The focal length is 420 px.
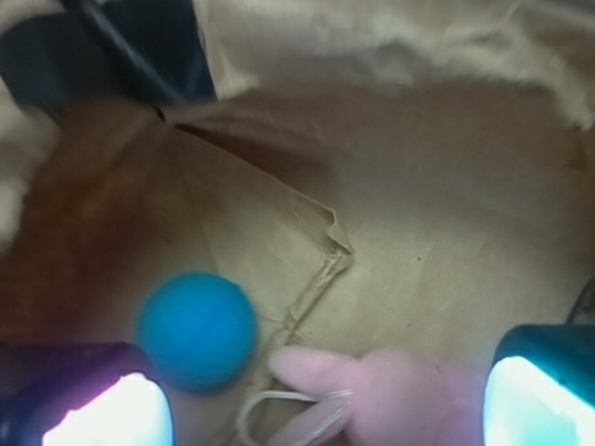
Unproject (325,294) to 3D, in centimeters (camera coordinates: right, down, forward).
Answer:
(1.1, 2.8, 16.6)

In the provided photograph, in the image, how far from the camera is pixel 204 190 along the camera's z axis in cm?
17.7

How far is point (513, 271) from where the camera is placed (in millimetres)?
162

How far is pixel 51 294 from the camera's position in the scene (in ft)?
0.55

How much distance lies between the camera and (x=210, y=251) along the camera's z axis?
0.565ft

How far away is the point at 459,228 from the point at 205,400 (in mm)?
118

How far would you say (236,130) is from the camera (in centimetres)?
17.7

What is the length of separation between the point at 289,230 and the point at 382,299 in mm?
46

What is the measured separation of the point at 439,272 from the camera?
165 mm

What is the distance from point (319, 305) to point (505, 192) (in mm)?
84

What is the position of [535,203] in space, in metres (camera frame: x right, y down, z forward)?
(0.091, -0.008, 0.158)

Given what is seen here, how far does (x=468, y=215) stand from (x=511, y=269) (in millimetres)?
27

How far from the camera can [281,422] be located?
0.15 m

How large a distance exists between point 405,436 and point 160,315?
0.09 metres

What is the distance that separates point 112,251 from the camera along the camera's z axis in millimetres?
174

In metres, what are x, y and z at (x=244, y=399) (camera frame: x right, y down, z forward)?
(-0.020, 0.066, 0.157)

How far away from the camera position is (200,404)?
15.8cm

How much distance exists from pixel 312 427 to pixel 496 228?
10.2 cm
